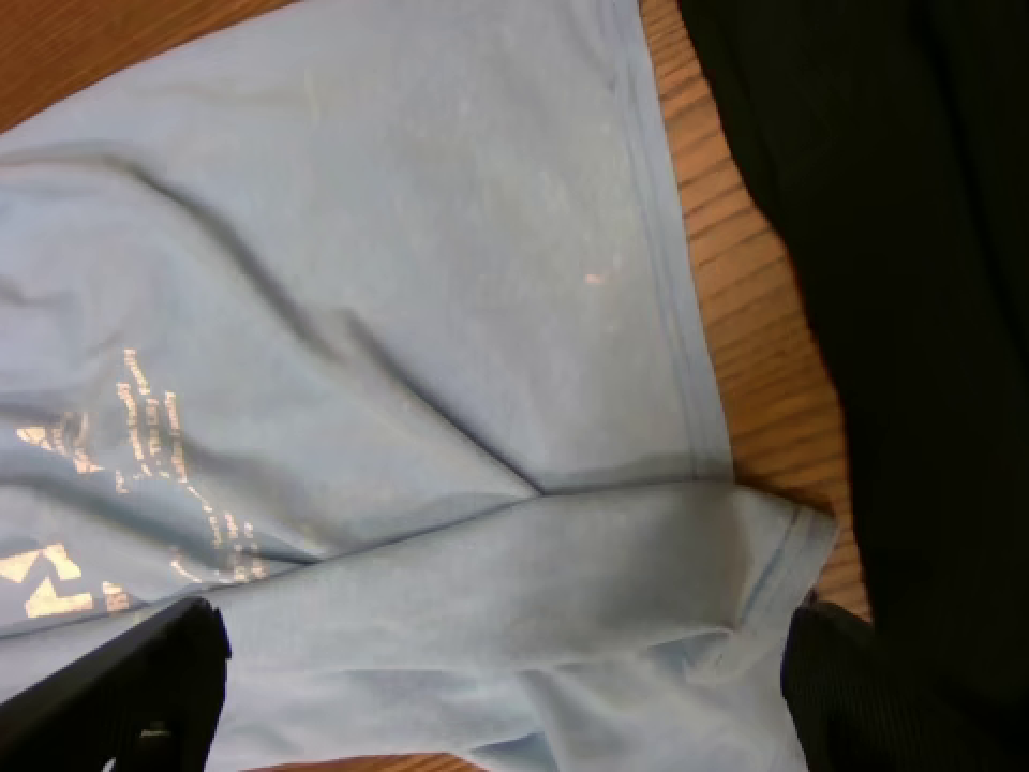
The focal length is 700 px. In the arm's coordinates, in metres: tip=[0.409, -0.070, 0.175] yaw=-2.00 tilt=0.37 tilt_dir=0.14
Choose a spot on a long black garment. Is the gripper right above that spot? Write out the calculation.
Long black garment: pixel (961, 131)
Where the gripper would land: (602, 421)
Offset right in the image ≈ 0.110 m
Offset up in the image ≈ 0.100 m
Image right, in the arm's axes = (cos(yaw), sin(yaw)) = (cos(-2.00), sin(-2.00)) = (-0.416, -0.909)
Image up, in the arm's axes = (-sin(yaw), cos(yaw)) = (0.909, -0.416)
Move = offset right * image right + offset up * image up = 0.110 * (-0.416, -0.909) + 0.100 * (0.909, -0.416) = (0.045, -0.142) m
Target = tip + move = (0.409, -0.070) + (0.045, -0.142) = (0.454, -0.212) m
Distance to move = sqrt(0.045^2 + (-0.142)^2) = 0.149 m
Lined up (within 0.02 m)? 0.149 >= 0.02, so no
